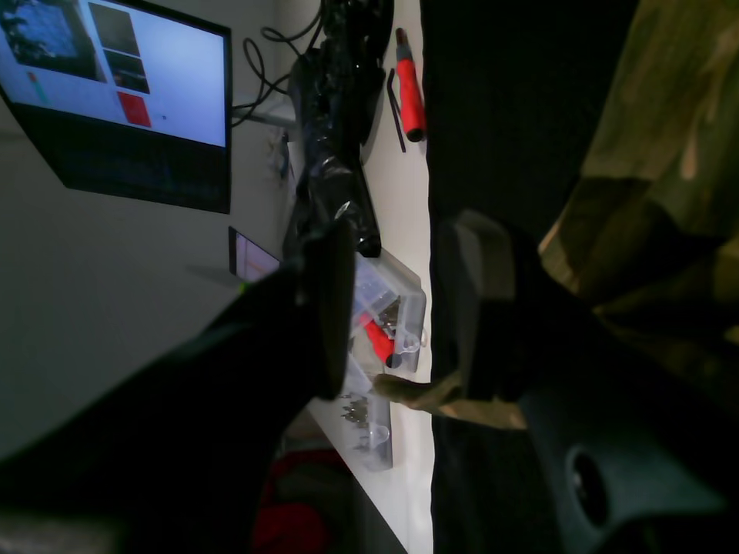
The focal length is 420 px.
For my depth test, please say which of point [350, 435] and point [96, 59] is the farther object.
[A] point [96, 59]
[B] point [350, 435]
A

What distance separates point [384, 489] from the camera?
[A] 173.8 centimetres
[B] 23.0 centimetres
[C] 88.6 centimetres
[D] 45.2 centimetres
D

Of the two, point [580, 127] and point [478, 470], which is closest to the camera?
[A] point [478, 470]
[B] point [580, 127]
B

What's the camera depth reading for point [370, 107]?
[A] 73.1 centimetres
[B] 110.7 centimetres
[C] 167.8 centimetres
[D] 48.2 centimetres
D

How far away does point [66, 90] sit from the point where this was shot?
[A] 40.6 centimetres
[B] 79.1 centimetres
B

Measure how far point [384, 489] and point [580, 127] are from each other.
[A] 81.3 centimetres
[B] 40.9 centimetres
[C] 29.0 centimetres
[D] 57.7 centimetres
B

